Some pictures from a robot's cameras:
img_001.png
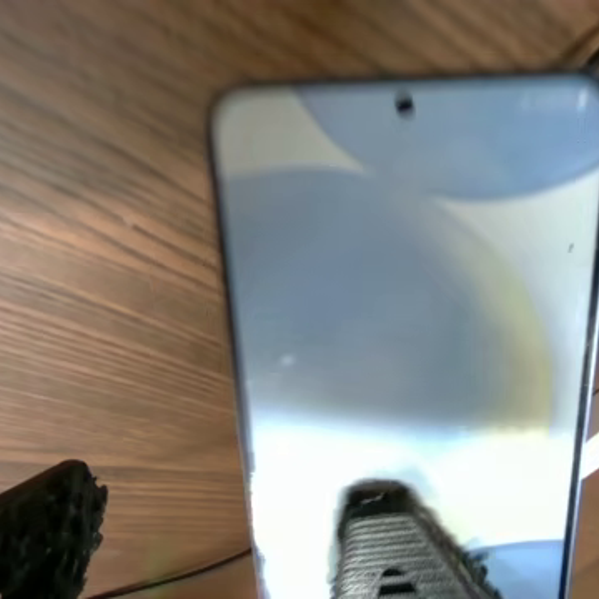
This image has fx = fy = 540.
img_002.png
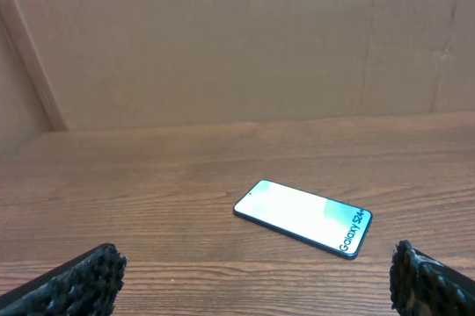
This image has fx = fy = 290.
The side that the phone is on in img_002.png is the right.
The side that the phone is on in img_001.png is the right.
